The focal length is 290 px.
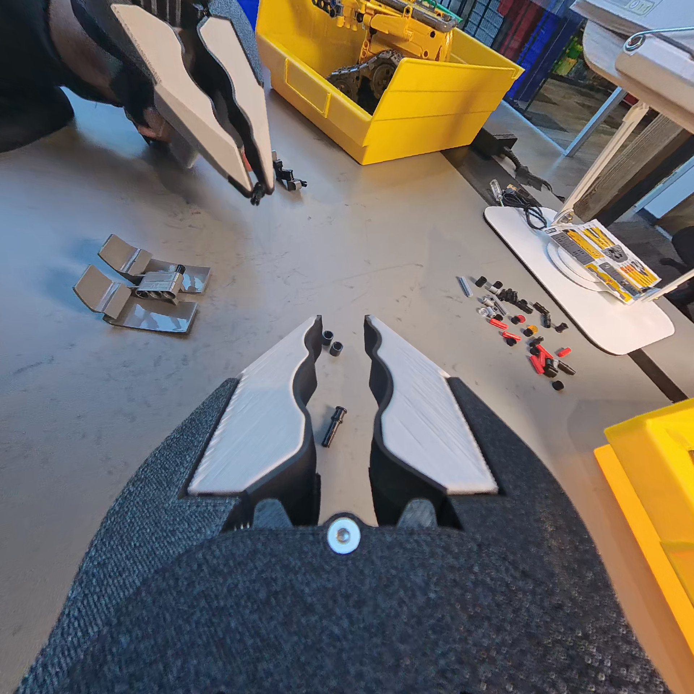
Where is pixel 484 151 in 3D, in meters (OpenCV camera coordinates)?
(0.228, -0.323, 0.481)

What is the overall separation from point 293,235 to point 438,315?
0.142m

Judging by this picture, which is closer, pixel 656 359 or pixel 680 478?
pixel 680 478

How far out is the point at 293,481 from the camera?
7.0 cm

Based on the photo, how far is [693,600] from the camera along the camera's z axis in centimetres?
14.6

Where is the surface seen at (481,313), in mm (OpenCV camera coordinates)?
(122, -30, 264)

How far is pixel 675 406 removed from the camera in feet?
0.538

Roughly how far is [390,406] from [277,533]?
43 millimetres

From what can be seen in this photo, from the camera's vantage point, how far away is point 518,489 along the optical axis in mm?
63

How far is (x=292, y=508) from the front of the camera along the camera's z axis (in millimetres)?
144

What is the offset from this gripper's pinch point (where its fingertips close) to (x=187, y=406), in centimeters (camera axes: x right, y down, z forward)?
(-8.6, 4.6, 0.4)

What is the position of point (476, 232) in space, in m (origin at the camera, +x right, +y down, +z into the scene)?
(0.152, -0.135, 0.341)

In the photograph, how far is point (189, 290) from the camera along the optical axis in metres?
0.191

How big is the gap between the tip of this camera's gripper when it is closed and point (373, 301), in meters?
0.089

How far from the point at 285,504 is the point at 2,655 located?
120 mm

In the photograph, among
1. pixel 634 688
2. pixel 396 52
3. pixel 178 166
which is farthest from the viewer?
pixel 396 52

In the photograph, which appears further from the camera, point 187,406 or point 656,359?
point 656,359

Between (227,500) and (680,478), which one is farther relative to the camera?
(680,478)

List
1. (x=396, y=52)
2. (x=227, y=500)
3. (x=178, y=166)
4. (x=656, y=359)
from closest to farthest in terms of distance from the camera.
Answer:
1. (x=227, y=500)
2. (x=178, y=166)
3. (x=656, y=359)
4. (x=396, y=52)

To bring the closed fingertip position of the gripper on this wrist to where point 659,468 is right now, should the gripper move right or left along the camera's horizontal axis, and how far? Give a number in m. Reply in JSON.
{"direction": "right", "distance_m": 0.174}

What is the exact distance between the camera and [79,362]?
15.3 cm

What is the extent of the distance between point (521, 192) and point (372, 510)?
0.469 m

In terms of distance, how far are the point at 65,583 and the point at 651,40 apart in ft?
1.619

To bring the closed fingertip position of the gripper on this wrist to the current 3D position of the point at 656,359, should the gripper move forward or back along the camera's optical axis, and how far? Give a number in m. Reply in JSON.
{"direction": "forward", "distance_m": 0.151}

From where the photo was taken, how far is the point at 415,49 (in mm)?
330

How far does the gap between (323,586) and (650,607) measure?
0.793ft

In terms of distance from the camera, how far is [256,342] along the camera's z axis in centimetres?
18.8
